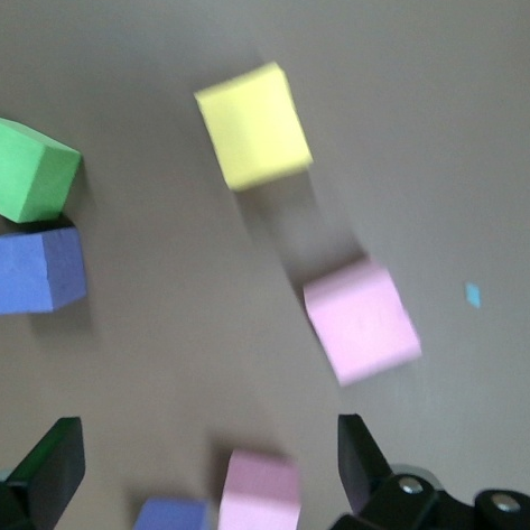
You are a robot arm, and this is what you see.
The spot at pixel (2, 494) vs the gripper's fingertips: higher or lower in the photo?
lower
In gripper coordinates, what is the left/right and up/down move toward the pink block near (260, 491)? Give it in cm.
2.8 centimeters right and 14.2 centimeters down
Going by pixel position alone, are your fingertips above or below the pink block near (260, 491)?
above
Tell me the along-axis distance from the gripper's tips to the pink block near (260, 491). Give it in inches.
6.4 inches
